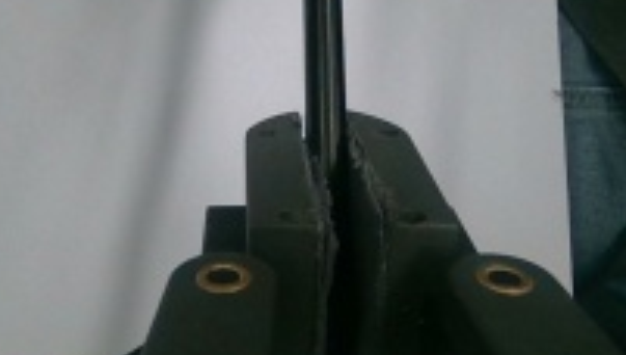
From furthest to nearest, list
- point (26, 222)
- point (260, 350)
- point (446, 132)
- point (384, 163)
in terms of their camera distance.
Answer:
point (446, 132) > point (26, 222) > point (384, 163) > point (260, 350)

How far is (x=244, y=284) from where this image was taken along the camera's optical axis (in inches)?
2.83

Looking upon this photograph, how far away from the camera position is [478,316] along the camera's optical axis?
0.07m

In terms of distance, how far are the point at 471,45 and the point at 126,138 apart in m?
0.11

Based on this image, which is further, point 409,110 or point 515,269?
point 409,110

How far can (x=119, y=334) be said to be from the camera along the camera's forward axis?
7.01 inches

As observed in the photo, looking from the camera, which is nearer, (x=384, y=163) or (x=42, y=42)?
(x=384, y=163)

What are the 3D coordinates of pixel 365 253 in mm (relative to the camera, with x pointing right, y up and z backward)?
(6, -9, -86)

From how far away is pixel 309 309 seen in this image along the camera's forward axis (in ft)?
0.26

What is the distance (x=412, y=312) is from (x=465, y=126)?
13.3cm

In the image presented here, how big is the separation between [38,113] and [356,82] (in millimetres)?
96

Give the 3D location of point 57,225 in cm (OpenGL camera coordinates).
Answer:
(-7.2, -1.3, -18.5)

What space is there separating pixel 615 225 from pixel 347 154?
0.25 meters

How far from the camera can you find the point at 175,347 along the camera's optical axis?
6.3 centimetres

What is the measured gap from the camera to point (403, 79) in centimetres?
21.0

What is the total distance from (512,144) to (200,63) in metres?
0.10

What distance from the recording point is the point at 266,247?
7.9cm

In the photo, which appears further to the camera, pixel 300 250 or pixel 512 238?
pixel 512 238

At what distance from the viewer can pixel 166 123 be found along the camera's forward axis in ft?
0.65

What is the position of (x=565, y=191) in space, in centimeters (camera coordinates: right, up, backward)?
(7.2, -0.4, -20.1)

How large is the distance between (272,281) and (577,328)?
3.0 cm

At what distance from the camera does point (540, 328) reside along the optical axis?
0.216ft

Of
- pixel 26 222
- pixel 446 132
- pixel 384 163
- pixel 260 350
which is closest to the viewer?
pixel 260 350
